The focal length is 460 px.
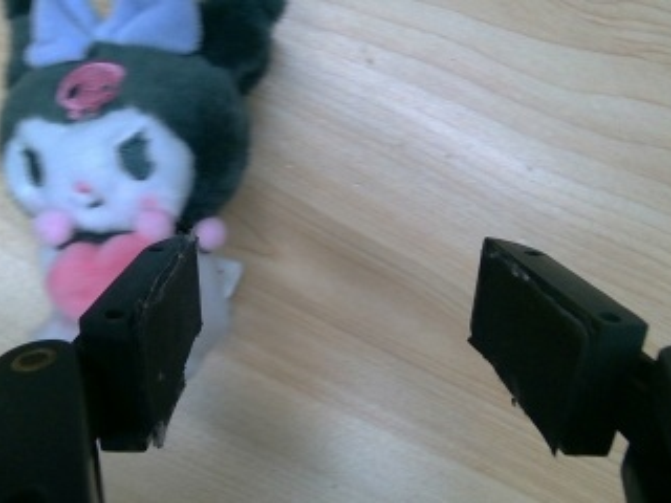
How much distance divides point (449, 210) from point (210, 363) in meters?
0.107

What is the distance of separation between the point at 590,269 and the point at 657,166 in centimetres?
4.9

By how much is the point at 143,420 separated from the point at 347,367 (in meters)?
0.114

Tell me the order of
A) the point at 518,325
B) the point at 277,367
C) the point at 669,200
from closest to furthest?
1. the point at 518,325
2. the point at 277,367
3. the point at 669,200

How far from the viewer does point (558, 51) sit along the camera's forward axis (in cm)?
18.1

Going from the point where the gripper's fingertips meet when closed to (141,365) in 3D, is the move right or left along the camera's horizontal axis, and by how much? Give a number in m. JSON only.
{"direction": "left", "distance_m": 0.028}

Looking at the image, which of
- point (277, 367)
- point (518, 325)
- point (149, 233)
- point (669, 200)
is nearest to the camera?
point (518, 325)

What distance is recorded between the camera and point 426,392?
7.05 inches

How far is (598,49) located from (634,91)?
0.022 meters

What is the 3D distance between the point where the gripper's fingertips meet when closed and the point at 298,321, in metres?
0.062

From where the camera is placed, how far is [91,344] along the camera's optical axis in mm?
63

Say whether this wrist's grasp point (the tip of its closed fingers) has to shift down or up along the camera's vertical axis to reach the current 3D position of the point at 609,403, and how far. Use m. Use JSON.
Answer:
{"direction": "down", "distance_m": 0.017}

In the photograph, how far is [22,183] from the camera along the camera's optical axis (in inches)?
4.68

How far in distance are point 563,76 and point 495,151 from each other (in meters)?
0.040

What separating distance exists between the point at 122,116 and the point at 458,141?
0.120m

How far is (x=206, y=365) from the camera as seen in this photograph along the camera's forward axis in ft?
0.544

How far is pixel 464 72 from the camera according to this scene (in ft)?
0.577

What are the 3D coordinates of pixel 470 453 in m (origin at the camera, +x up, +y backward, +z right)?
(-0.079, -0.183, 0.053)

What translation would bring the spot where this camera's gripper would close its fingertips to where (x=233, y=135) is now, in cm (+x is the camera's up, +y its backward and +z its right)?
(3.9, -1.3, -2.8)

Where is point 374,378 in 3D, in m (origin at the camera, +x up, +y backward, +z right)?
(-0.048, -0.176, 0.014)

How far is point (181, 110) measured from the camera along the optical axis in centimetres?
11.5

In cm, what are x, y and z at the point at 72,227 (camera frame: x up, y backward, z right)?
(0.7, -11.8, -7.1)

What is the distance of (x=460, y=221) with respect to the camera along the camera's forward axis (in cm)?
17.8

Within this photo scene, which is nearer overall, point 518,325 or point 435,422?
point 518,325

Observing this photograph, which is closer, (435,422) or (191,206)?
(191,206)

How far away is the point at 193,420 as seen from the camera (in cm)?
16.6

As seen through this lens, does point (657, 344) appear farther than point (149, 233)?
Yes
